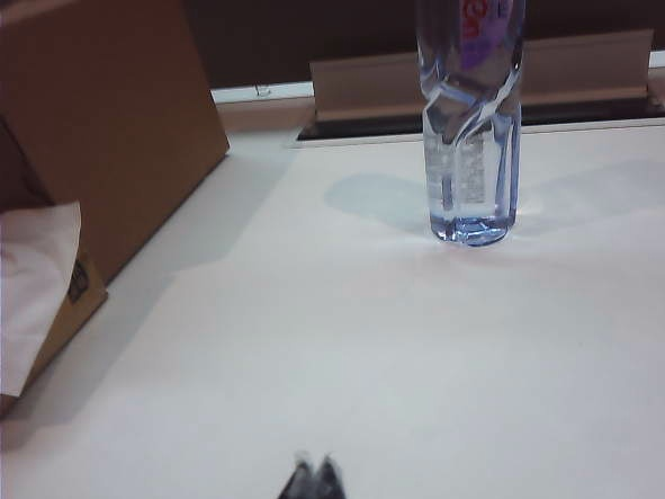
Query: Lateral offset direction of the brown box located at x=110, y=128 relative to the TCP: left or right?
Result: left
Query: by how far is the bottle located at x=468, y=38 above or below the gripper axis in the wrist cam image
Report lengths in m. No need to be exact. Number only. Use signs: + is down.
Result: -0.04
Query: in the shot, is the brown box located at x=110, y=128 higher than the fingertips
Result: yes
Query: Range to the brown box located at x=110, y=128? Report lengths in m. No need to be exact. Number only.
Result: 0.38
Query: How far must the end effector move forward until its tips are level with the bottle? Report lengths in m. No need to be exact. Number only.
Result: 0.24
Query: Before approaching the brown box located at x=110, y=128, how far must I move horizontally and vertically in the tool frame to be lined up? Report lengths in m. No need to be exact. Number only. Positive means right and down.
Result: -0.19, 0.03
